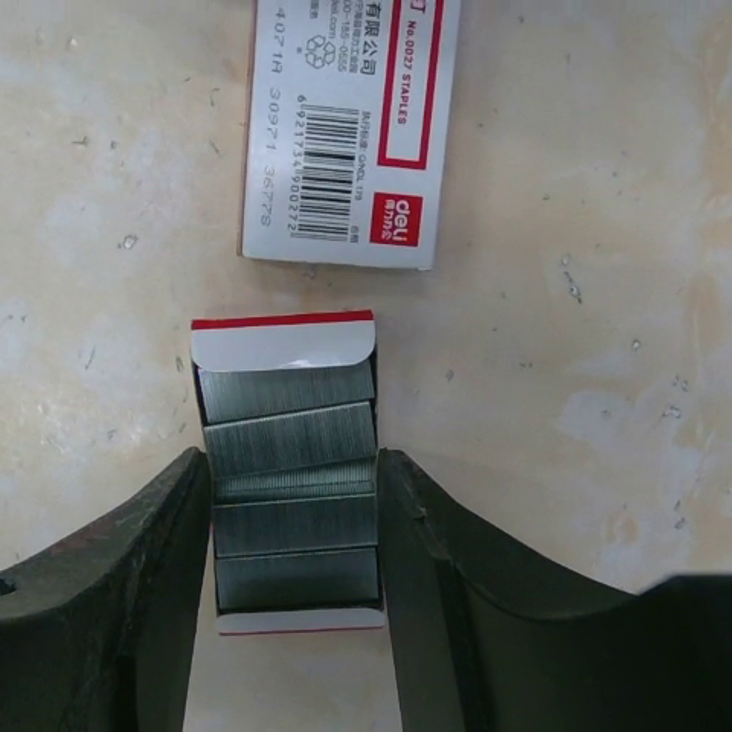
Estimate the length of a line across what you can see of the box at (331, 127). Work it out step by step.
True size: about 3.9 cm
Edge pixels: (248, 122), (446, 135)
Apparent size = sqrt((446 - 248)^2 + (135 - 122)^2) = 198 px
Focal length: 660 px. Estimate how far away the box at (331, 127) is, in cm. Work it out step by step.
Distance from the camera = focal length * true size / apparent size = 660 * 3.9 / 198 = 13.0 cm
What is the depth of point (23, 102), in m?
0.136
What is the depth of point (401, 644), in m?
0.106
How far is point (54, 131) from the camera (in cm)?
13.7
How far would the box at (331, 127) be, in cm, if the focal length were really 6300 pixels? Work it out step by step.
Distance from the camera = focal length * true size / apparent size = 6300 * 3.9 / 198 = 124.1 cm
